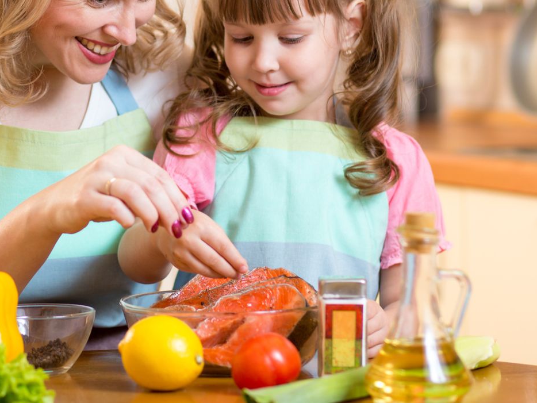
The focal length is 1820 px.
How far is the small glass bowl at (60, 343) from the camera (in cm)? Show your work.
Opposite edges: (16, 321), (94, 321)
True size ≈ 7.3 cm
Size in the image = 94 - 16 = 78 px
Depth = focal length * true size / size in the image = 1820 * 7.3 / 78 = 170.3 cm
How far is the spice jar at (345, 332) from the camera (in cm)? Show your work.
Opposite edges: (340, 278), (341, 372)
True size ≈ 8.6 cm
Size in the image = sqrt((341 - 340)^2 + (372 - 278)^2) = 94 px
Depth = focal length * true size / size in the image = 1820 * 8.6 / 94 = 166.5 cm
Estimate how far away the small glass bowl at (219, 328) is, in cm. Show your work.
Opposite edges: (127, 326), (317, 347)
True size ≈ 18.0 cm
Size in the image = sqrt((317 - 127)^2 + (347 - 326)^2) = 191 px
Depth = focal length * true size / size in the image = 1820 * 18.0 / 191 = 171.5 cm
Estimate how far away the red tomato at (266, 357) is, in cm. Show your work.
Opposite edges: (231, 361), (301, 361)
True size ≈ 6.3 cm
Size in the image = 301 - 231 = 70 px
Depth = focal length * true size / size in the image = 1820 * 6.3 / 70 = 163.8 cm
